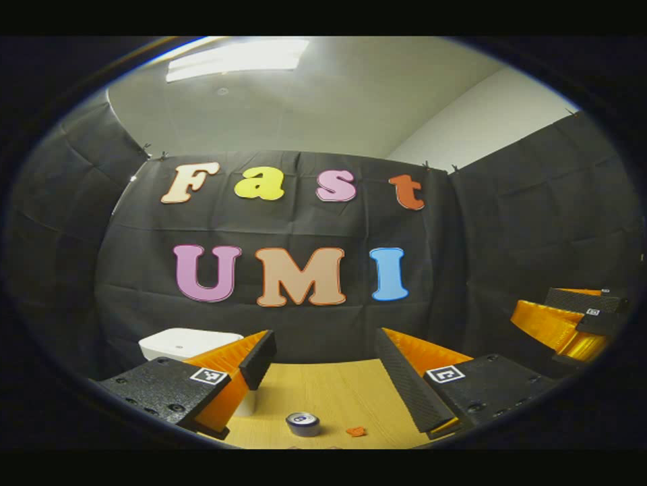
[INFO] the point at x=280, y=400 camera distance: 471 millimeters.
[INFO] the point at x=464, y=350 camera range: 641 millimeters.
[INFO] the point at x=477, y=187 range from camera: 763 millimeters.
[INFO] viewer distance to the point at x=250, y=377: 94 millimeters.
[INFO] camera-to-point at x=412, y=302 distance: 804 millimeters.
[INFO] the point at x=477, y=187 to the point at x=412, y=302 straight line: 665 millimeters.
